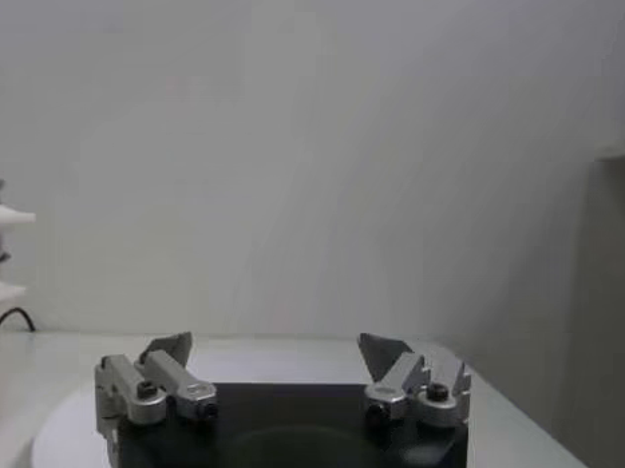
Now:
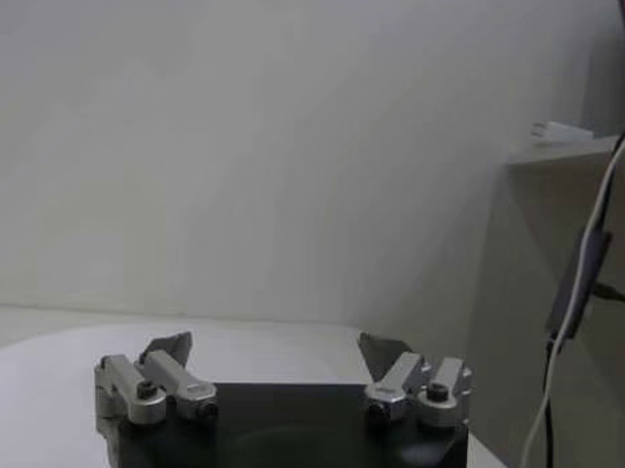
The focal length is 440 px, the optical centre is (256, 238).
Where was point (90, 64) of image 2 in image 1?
[155, 97]
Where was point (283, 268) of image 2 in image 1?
[356, 284]
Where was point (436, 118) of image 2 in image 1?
[514, 116]
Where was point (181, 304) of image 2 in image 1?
[255, 325]
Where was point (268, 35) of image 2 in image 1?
[327, 49]
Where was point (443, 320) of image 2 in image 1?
[536, 332]
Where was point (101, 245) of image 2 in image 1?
[174, 270]
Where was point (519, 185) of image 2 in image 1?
[616, 180]
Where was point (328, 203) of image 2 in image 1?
[400, 215]
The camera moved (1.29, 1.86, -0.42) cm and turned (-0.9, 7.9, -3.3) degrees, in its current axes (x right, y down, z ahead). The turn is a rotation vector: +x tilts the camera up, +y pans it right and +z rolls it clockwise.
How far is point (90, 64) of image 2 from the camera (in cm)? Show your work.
In image 1: (155, 97)
Lens distortion: small
Corrected for the turn = (155, 97) rotated by (0.9, -7.9, 3.3) degrees = (97, 76)
Shift in y = 76 - 64 = 12 px
Pixels from centre = 76 - 238 = -162 px
Depth = (focal length * move down - pixels from centre * move ahead) / shift = (440 * 1.86 - (-162) * (-0.42)) / 12 = (818.4 - 68.04) / 12 = 750.36 / 12 = 62.5 cm
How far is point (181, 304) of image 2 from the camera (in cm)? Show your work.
In image 1: (255, 325)
Lens distortion: small
Corrected for the turn = (255, 325) rotated by (0.9, -7.9, 3.3) degrees = (189, 317)
Shift in y = 317 - 304 = 13 px
Pixels from centre = 317 - 238 = 79 px
Depth = (focal length * move down - pixels from centre * move ahead) / shift = (440 * 1.86 - 79 * (-0.42)) / 13 = (818.4 - (-33.18)) / 13 = 851.58 / 13 = 65.5 cm
